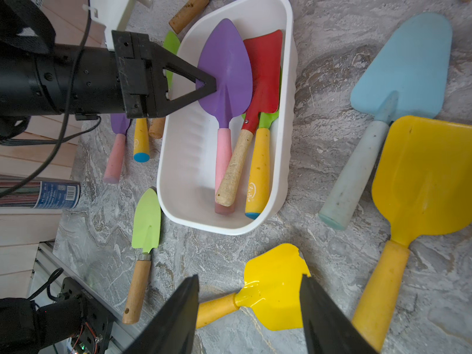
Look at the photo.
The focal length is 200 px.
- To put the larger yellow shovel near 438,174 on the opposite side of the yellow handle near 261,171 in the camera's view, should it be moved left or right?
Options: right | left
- left
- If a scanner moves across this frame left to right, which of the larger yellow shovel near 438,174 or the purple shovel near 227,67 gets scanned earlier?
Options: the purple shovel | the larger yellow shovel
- the purple shovel
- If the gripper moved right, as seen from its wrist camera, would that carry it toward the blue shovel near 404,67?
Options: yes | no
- yes
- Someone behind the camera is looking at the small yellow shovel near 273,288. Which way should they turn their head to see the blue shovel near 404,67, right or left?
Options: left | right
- right
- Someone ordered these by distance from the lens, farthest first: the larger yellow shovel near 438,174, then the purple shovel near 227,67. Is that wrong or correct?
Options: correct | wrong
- wrong
